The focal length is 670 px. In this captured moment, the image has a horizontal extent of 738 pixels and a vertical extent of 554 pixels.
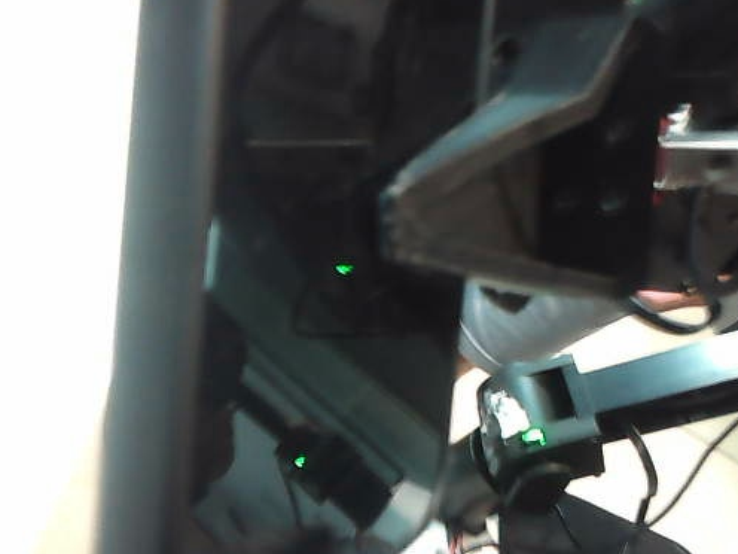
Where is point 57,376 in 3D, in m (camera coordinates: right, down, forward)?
(-0.169, 0.054, 0.381)

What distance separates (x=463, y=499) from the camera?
18.15 inches

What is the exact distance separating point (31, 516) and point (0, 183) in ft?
0.694

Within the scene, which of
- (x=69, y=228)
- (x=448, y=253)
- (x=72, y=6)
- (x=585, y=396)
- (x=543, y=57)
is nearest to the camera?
(x=448, y=253)

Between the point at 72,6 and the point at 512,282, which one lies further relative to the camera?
the point at 72,6

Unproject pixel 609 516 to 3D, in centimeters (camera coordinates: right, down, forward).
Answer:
(22.1, 22.0, 60.6)

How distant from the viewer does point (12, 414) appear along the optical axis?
1.161 ft

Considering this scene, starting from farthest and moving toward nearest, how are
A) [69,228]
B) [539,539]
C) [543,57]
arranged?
[539,539] > [69,228] > [543,57]

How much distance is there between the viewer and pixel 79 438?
0.366 meters

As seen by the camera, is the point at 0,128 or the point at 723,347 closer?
the point at 723,347

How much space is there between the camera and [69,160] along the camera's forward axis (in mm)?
482

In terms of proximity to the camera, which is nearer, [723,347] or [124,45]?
[723,347]

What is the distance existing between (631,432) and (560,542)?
0.172m

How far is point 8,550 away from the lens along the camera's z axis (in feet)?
1.033

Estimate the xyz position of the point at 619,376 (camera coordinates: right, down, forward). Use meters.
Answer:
(0.159, 0.063, 0.418)

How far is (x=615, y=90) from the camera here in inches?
5.27

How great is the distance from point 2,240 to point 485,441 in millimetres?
316

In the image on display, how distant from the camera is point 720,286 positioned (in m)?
0.284

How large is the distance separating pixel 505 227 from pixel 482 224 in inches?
0.44

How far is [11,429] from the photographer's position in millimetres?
349

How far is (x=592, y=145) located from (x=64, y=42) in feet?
1.722

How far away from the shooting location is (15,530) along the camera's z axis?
1.054 feet

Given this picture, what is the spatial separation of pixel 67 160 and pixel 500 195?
0.431 metres
